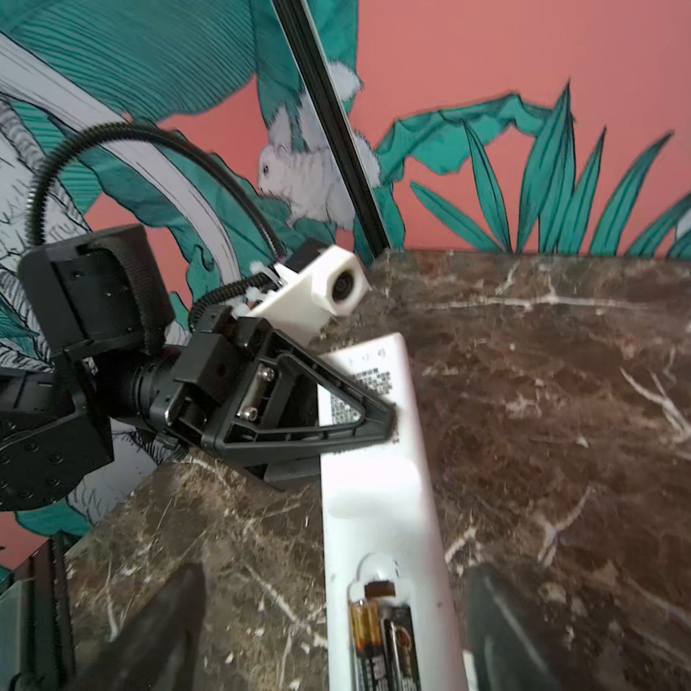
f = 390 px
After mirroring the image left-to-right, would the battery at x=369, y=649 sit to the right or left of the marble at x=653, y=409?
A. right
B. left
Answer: A
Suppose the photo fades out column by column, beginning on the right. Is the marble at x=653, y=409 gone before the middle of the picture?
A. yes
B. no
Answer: A
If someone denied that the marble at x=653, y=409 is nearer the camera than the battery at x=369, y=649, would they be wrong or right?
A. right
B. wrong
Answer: A
